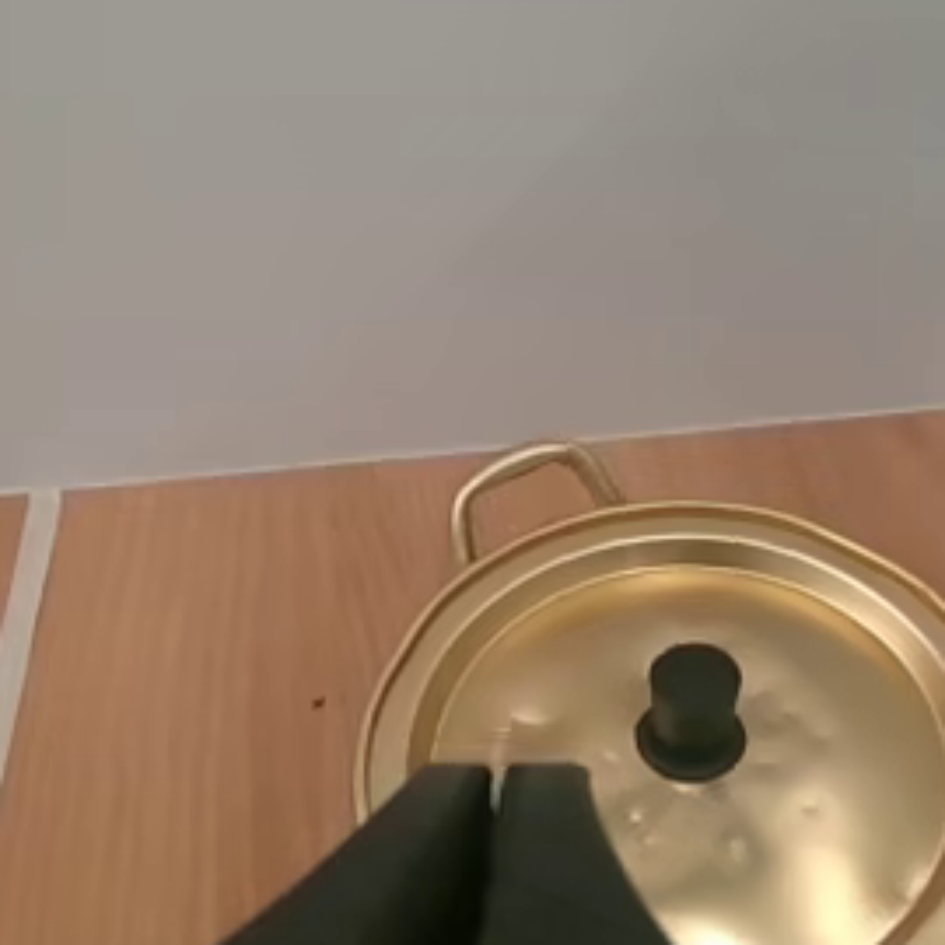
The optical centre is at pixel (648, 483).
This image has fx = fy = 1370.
<question>What is the camera-relative position of the black knob, in mm, with the axes x right, y down, z forward?</question>
<answer>(10, 59, 328)</answer>
